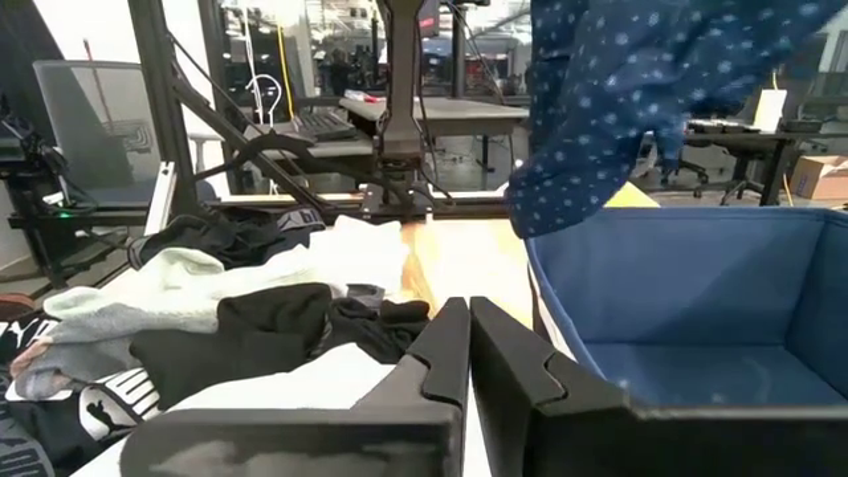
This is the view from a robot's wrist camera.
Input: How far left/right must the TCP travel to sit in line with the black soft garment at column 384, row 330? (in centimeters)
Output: Left 5.2 centimeters
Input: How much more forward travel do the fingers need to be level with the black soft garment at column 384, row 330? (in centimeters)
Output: Approx. 22.6 centimeters
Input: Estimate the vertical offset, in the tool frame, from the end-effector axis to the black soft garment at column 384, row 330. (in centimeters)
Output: Down 15.0 centimeters
